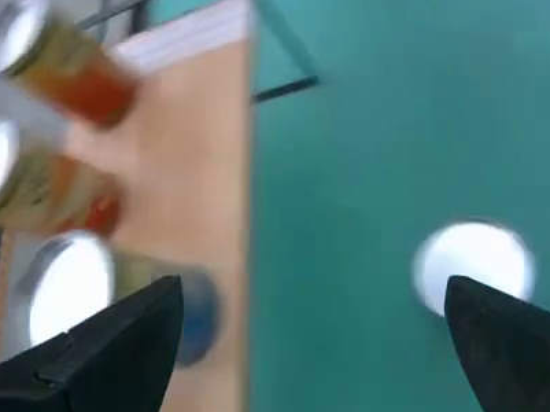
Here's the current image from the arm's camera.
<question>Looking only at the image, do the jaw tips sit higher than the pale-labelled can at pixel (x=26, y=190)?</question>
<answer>No.</answer>
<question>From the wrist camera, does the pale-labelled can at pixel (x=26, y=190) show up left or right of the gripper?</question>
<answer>Left.</answer>
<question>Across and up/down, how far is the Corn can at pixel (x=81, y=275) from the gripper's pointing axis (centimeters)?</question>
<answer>10.7cm to the left, 4.7cm down.</answer>
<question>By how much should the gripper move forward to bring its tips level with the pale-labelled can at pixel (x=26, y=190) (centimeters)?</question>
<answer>About 17.0cm.</answer>
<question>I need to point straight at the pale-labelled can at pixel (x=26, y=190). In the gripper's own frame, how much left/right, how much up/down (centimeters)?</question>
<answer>16.8cm to the left, 2.4cm down.</answer>
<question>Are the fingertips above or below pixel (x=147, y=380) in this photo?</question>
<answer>Above.</answer>
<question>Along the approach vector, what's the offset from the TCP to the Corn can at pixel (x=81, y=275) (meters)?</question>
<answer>About 0.101m.</answer>
